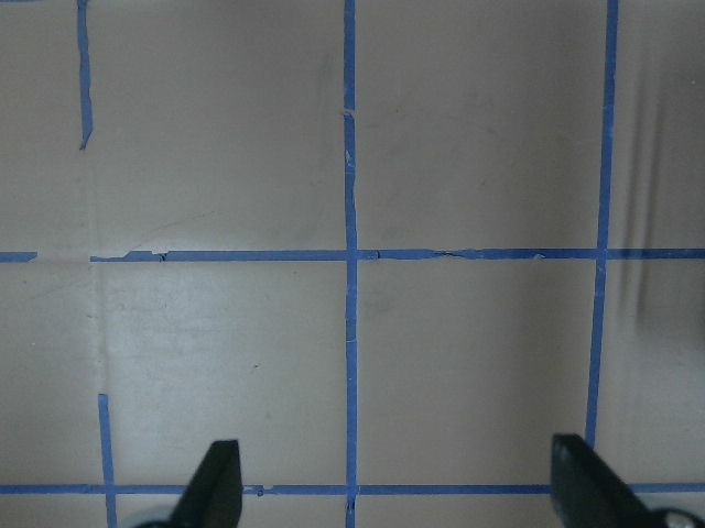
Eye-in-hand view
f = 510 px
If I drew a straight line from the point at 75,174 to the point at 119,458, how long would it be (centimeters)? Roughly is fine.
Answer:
28 centimeters
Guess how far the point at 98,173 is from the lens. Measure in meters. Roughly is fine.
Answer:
0.48 meters
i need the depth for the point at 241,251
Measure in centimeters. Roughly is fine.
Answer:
49 centimeters
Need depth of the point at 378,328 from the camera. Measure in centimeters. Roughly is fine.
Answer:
50 centimeters
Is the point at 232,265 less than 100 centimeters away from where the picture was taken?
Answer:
Yes
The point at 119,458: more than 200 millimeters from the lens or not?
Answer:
Yes
